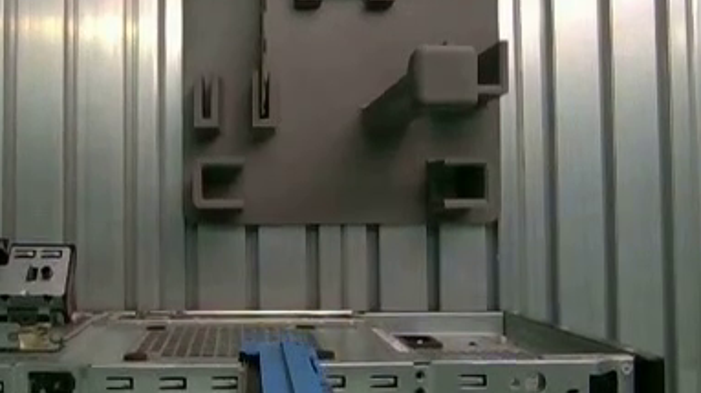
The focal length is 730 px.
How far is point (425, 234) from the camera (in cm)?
47.5
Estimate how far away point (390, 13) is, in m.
0.47
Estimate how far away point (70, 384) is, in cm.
29.9
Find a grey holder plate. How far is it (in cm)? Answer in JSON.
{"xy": [312, 28], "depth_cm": 46.9}
